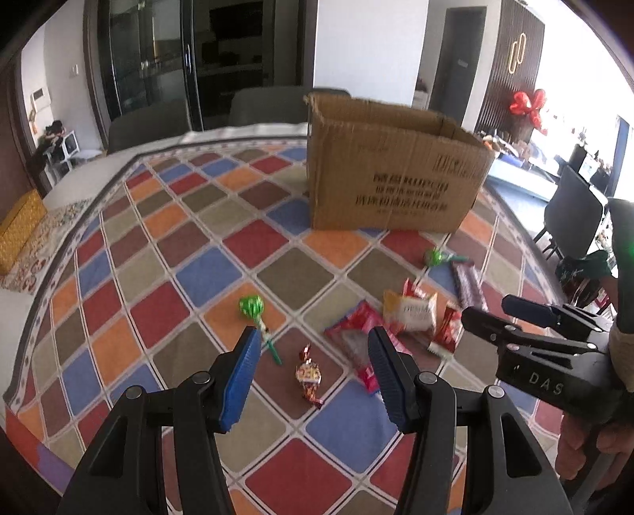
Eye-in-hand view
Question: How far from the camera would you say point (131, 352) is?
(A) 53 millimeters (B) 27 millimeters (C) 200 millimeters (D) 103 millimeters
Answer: C

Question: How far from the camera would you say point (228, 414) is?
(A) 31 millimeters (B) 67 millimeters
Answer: B

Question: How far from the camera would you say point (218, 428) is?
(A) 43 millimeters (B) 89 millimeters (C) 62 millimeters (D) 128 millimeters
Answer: C

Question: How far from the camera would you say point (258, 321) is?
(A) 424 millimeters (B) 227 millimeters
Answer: B

